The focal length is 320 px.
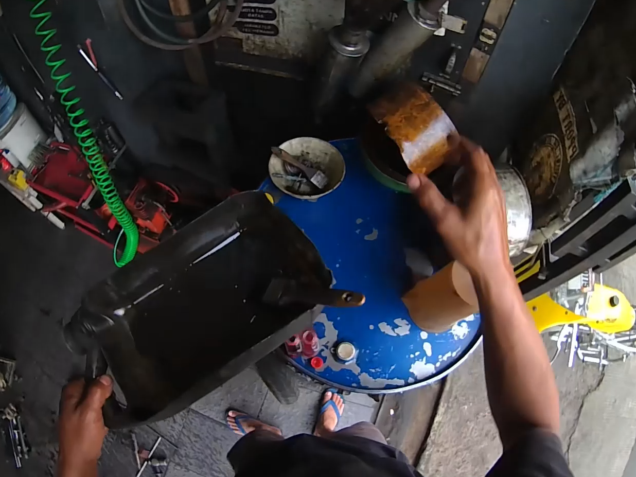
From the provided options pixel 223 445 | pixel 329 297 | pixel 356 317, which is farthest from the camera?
pixel 223 445

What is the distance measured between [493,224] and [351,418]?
123.2cm

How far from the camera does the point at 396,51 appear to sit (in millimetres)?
469

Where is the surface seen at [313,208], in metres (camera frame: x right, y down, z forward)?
(-0.010, -0.063, 0.679)

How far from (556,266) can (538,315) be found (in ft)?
1.66

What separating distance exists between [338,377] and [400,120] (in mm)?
458

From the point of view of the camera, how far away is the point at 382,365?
1.808 feet

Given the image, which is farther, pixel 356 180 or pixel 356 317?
pixel 356 180

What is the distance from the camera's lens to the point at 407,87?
0.49 meters

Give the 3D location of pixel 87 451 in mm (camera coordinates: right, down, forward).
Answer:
(-250, 239, 219)

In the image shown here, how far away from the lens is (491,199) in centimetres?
27.6

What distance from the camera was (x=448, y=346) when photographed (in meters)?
0.57

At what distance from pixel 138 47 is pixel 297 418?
4.749ft

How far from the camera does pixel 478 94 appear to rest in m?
0.58

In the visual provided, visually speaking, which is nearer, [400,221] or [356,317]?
[356,317]

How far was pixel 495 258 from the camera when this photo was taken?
0.27m

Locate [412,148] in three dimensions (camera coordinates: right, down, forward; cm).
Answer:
(15.8, -14.8, 49.8)

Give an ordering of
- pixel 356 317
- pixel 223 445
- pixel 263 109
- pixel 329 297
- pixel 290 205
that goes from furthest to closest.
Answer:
pixel 223 445
pixel 263 109
pixel 290 205
pixel 356 317
pixel 329 297

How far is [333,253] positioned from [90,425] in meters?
0.53

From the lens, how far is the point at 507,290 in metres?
0.27

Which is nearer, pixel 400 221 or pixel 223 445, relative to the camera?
pixel 400 221

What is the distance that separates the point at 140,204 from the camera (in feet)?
3.30

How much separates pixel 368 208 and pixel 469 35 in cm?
44.0
